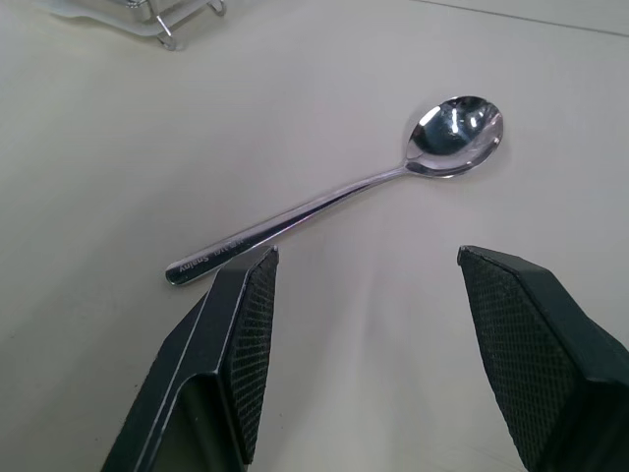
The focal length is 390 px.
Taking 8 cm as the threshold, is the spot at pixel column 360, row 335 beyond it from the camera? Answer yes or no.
yes
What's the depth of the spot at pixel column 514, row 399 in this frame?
7.3 cm
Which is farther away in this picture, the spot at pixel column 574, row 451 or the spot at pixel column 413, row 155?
the spot at pixel column 413, row 155
